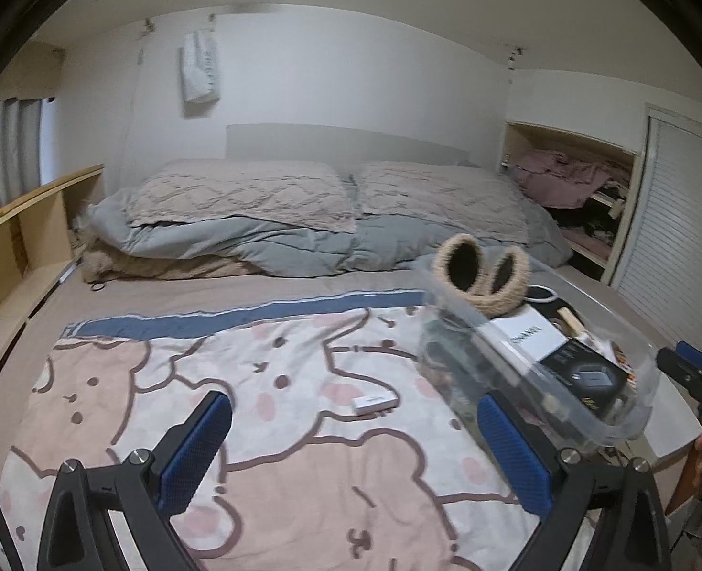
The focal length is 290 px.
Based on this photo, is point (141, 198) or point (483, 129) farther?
point (483, 129)

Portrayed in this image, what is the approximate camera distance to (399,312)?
594 mm

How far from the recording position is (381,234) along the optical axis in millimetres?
848

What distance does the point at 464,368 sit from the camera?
38.0cm

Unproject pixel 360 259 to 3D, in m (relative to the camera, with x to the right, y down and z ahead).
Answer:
(0.027, -0.073, 0.834)

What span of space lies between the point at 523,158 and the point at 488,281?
133.3 cm

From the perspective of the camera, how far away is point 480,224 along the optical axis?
973mm

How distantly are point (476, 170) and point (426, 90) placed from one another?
0.46 m

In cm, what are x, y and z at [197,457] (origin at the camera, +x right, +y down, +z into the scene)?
(-4.9, 5.3, 7.2)

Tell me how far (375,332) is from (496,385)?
0.27 meters

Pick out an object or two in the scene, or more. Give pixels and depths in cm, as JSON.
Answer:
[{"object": "blanket", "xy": [278, 498], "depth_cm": 26.6}]

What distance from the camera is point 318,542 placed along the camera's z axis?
0.723ft

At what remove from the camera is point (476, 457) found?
0.33 m

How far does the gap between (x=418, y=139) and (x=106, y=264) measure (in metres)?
1.32

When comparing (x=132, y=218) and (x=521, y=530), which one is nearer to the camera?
(x=521, y=530)

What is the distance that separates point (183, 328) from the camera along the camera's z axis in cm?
51.2

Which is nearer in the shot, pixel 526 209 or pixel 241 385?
pixel 241 385

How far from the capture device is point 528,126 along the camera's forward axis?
1184mm
